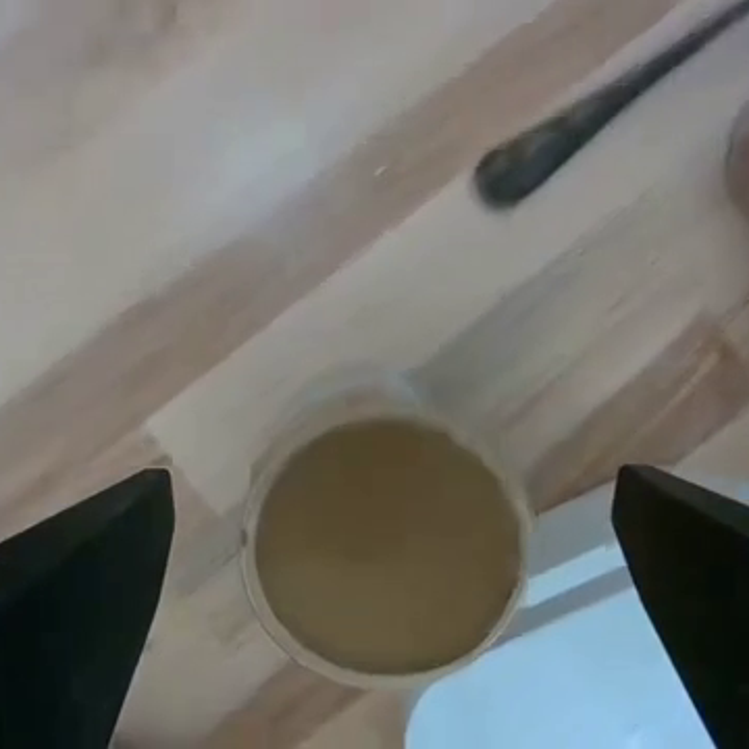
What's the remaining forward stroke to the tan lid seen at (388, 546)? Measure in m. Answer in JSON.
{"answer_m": 0.022}

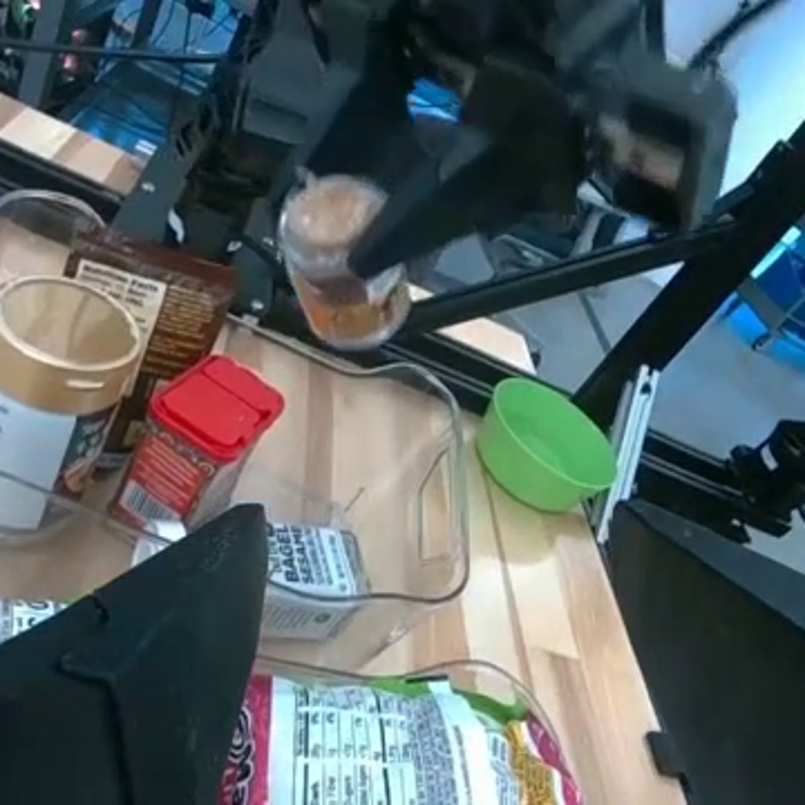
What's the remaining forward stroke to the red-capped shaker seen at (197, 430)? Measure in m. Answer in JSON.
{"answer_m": 0.207}

